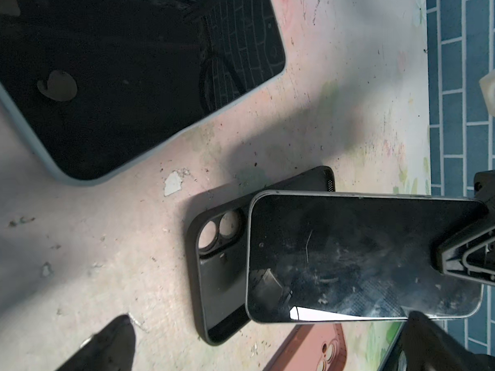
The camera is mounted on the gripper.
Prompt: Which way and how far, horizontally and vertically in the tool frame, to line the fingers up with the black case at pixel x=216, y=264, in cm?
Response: Left 2.9 centimeters, down 3.5 centimeters.

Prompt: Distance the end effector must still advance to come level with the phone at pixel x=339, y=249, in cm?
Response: 5.0 centimeters.

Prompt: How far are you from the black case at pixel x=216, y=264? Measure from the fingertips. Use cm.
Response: 7.6 centimeters.

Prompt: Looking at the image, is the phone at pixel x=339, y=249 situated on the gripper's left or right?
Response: Right.

